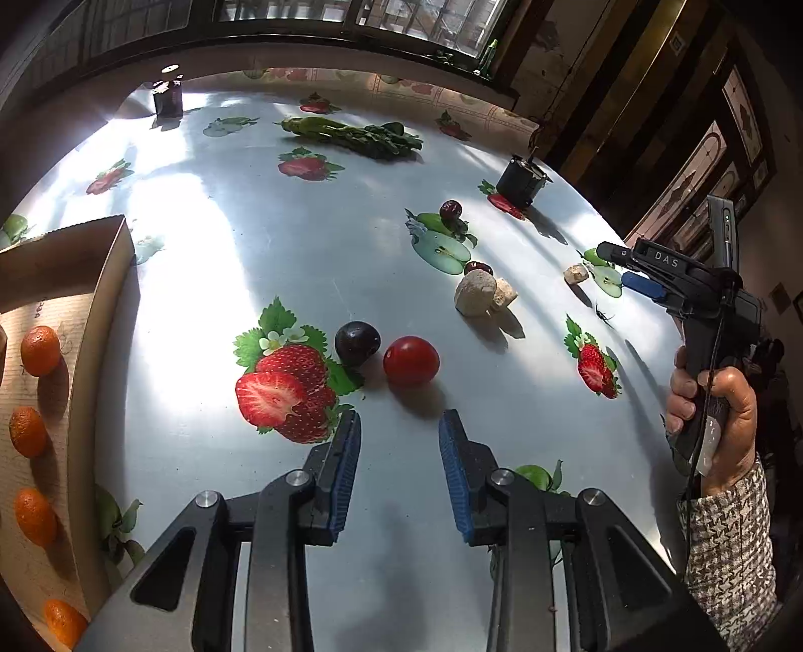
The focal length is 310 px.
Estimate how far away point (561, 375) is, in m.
0.232
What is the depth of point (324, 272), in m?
0.216
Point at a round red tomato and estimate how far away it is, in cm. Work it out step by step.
Location: (411, 360)
Endpoints: (383, 360), (439, 360)
Apparent size = 439 - 383 = 56 px
Actual size ≈ 3.2 cm
Depth = focal length · actual size / apparent size = 310 · 3.2 / 56 = 17.7 cm
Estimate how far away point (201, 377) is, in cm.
14.9
